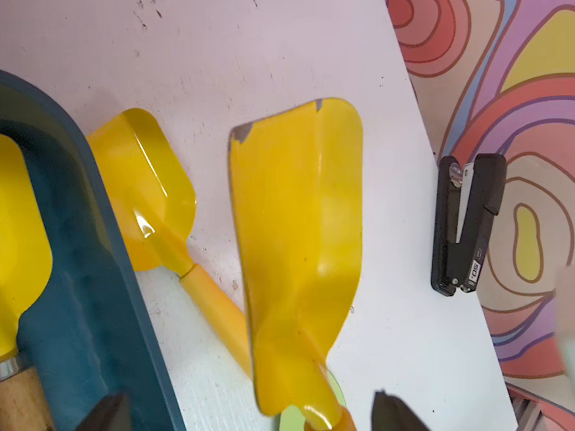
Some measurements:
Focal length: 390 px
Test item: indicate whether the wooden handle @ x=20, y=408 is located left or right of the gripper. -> Pretty sure it's left.
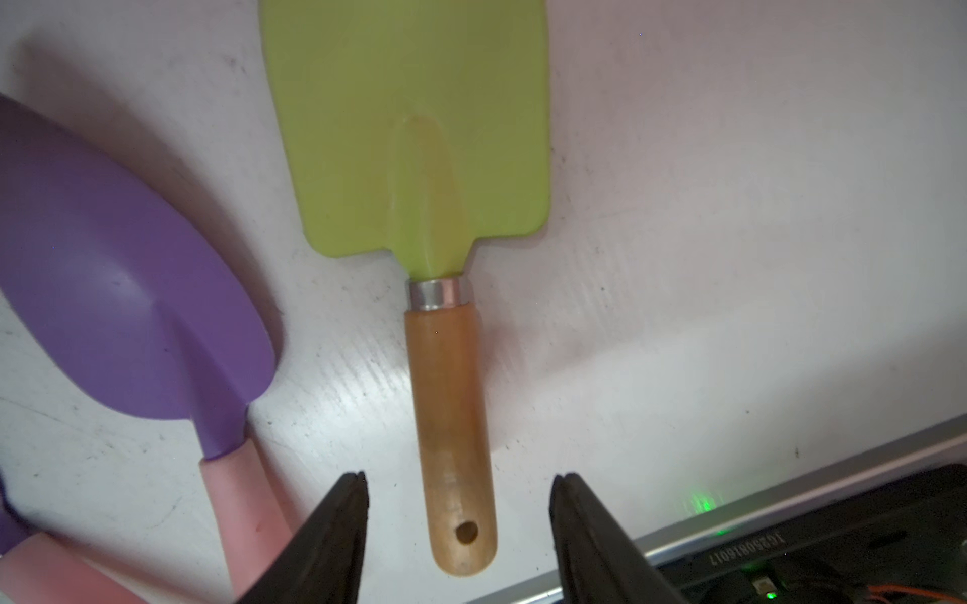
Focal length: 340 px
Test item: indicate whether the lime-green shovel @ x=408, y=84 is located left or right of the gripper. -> Pretty sure it's left.
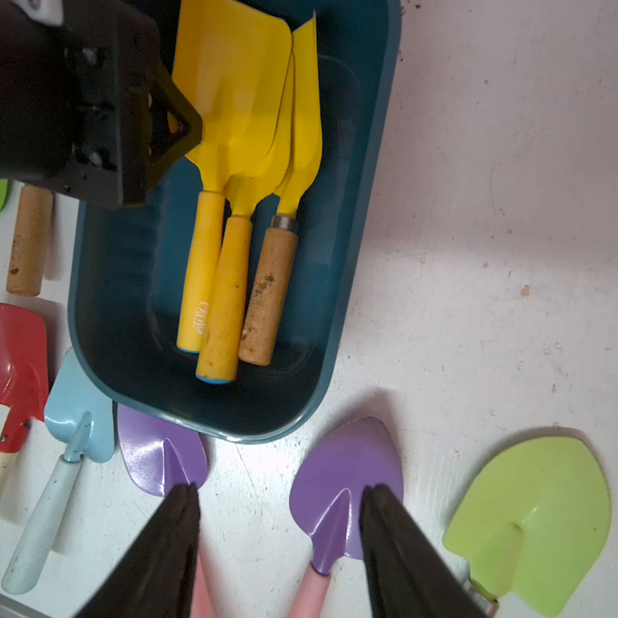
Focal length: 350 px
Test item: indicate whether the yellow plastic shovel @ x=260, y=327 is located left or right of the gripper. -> Pretty sure it's left.
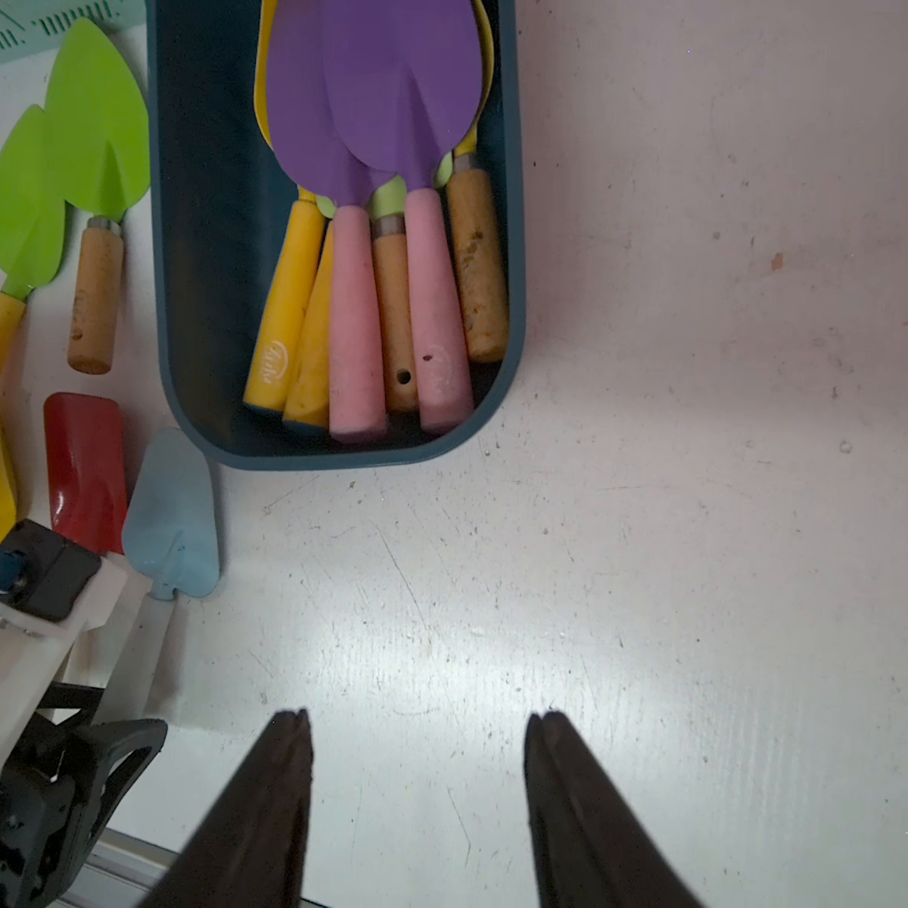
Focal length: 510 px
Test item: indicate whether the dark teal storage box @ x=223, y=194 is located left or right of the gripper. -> Pretty sure it's left.
